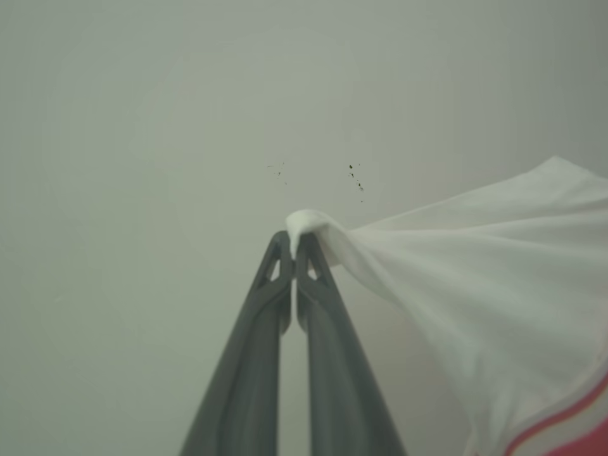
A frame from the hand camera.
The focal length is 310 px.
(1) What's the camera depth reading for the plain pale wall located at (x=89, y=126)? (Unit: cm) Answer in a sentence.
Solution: Relative to the camera, the plain pale wall located at (x=89, y=126) sits at a depth of 37.3 cm.
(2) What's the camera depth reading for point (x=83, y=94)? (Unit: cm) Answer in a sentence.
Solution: Relative to the camera, point (x=83, y=94) sits at a depth of 37.2 cm.
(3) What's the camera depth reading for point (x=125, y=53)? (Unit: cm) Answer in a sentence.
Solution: Relative to the camera, point (x=125, y=53) sits at a depth of 37.5 cm.
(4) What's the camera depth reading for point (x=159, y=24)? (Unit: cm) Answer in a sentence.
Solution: Relative to the camera, point (x=159, y=24) sits at a depth of 38.0 cm.
